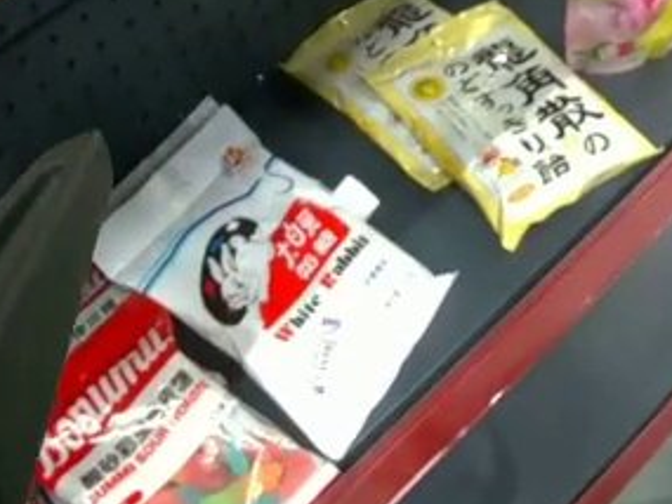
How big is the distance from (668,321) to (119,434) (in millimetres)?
655

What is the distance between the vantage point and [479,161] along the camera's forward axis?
1.734 feet

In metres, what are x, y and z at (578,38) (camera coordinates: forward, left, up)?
(0.561, -0.180, 0.157)

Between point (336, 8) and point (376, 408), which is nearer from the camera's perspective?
point (376, 408)

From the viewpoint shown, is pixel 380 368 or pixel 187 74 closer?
pixel 380 368

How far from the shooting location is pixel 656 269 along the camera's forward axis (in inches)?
36.07

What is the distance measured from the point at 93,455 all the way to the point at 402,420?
0.18 metres

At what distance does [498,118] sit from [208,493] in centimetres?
31.1

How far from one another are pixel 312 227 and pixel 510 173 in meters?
0.14

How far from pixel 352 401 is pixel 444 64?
0.26 meters

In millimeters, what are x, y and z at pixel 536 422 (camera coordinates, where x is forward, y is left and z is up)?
(855, -219, -186)

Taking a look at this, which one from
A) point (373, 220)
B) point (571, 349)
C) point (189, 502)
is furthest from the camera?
point (571, 349)

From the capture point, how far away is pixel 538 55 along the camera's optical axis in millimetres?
572

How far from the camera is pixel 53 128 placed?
55.0cm

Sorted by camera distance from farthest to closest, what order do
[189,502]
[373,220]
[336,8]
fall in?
[336,8], [373,220], [189,502]

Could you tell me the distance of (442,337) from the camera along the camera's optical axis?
1.631ft

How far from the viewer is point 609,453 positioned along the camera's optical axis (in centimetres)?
83.0

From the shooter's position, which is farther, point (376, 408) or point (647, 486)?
point (647, 486)

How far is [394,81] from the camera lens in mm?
582

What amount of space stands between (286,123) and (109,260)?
0.598 feet

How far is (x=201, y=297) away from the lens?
0.49 m

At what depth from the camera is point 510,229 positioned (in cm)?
51.2

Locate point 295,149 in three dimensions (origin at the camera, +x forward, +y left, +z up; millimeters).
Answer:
(600, 31, 79)
